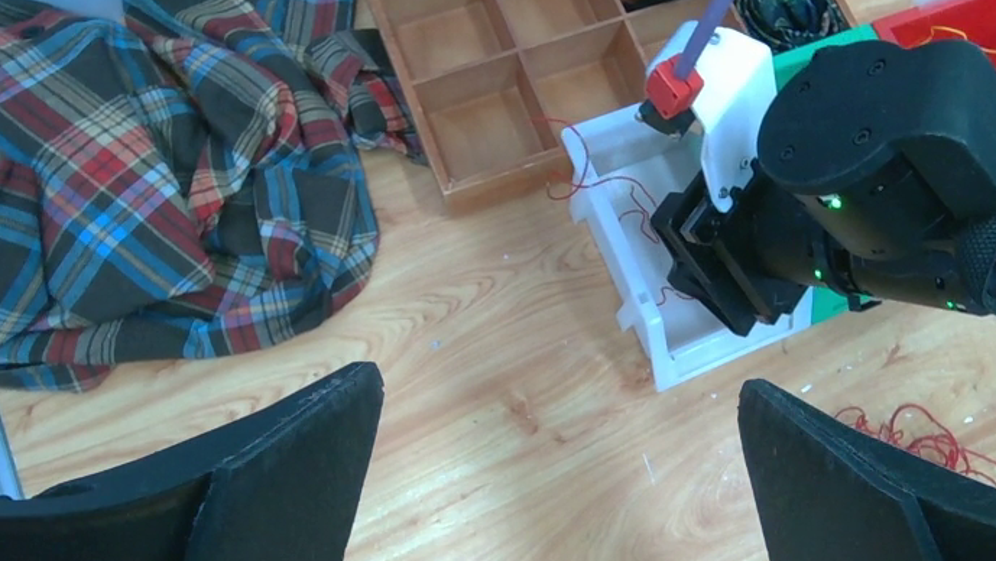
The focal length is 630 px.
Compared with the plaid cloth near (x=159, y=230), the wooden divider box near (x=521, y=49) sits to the right in the photo.
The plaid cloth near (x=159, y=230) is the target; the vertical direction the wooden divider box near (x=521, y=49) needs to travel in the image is down.
